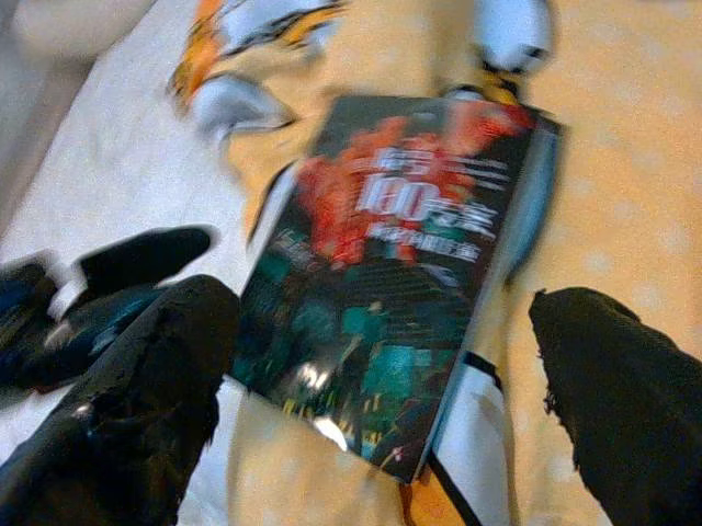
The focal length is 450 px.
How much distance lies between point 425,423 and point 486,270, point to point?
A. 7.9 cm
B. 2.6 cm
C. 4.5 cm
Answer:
A. 7.9 cm
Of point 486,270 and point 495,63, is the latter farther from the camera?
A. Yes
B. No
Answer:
A. Yes
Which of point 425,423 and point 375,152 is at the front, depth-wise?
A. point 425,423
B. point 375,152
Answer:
A. point 425,423
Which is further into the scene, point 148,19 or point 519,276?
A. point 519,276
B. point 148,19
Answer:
B. point 148,19
